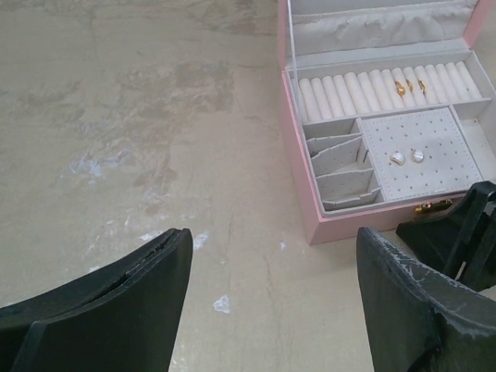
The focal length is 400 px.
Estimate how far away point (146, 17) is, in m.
0.545
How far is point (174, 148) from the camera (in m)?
0.460
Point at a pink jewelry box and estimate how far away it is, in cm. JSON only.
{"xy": [387, 4], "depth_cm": 40.6}
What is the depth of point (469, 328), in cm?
6.0
